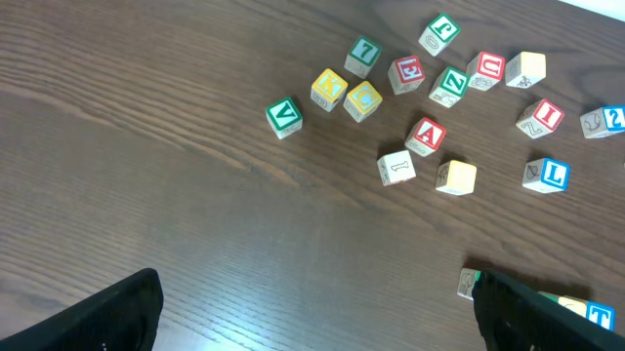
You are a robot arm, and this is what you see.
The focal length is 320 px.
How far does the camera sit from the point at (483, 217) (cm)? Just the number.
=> 36.6
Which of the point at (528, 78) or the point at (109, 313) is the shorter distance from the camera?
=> point at (109, 313)
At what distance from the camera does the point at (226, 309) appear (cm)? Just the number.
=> 33.2
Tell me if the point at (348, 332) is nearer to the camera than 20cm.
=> no
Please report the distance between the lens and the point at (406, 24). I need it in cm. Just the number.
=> 40.3
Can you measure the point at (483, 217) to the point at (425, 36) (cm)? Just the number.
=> 22.8
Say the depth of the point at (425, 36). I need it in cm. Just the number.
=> 38.5
